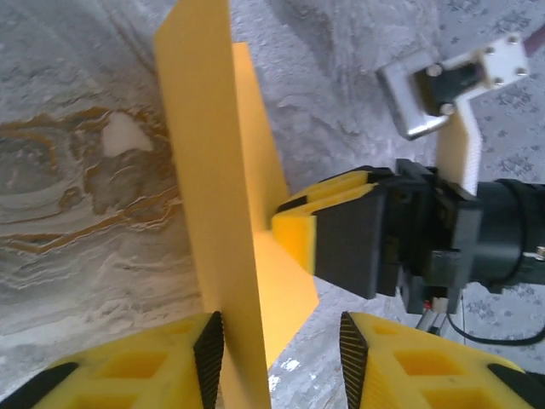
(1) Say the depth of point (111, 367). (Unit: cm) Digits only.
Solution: 6
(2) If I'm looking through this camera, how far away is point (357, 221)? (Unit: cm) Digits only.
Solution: 17
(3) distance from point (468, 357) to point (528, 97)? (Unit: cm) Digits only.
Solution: 65
